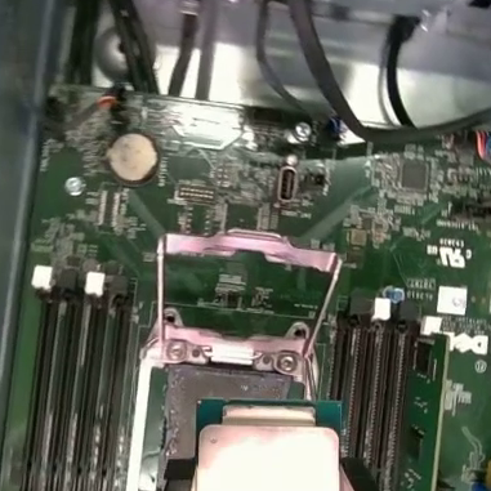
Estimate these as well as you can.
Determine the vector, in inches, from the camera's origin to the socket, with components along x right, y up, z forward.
-1.0, -2.3, 8.4
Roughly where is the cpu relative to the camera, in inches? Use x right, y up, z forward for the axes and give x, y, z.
0.3, -2.5, 5.8
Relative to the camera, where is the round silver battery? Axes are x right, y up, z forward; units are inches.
-1.7, 1.9, 8.4
